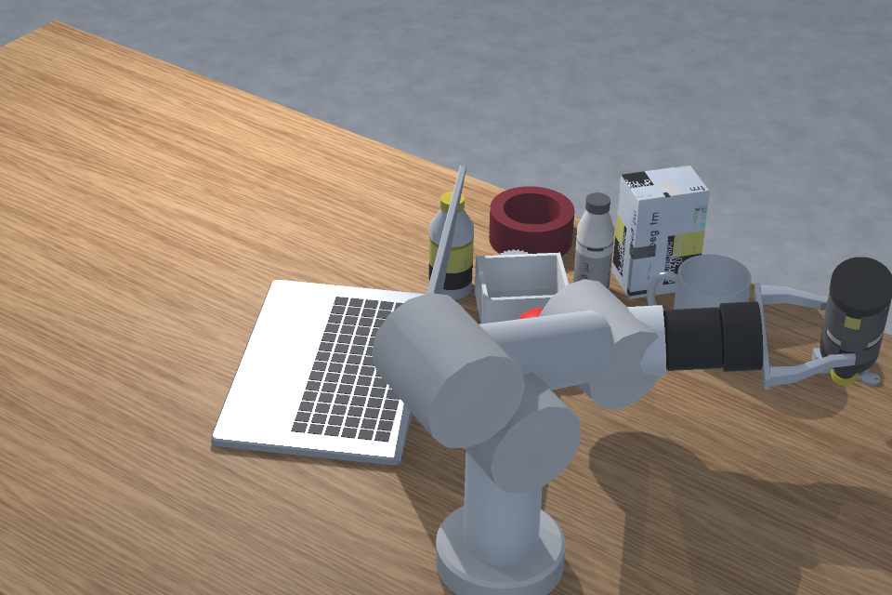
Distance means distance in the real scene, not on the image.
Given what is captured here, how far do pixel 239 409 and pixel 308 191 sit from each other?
49.0 cm

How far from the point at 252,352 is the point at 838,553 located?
2.354 ft

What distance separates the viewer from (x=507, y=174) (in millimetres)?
3781

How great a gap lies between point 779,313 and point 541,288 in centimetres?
29.9

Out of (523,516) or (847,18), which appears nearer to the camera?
(523,516)

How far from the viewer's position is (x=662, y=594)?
177.7 cm

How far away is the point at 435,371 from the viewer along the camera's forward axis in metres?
1.55

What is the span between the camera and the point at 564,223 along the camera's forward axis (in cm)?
224.8

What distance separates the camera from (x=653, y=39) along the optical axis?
169.68 inches

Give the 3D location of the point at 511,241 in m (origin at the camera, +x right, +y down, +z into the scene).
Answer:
(0.085, -0.073, 2.248)

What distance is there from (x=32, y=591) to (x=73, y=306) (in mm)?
494

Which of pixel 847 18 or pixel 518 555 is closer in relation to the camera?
pixel 518 555

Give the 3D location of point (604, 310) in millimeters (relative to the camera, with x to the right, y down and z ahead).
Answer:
(172, 14, 1894)

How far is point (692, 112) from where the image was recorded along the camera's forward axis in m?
4.01

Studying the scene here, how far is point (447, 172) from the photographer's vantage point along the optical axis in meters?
2.44

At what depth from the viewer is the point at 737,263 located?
2083 mm
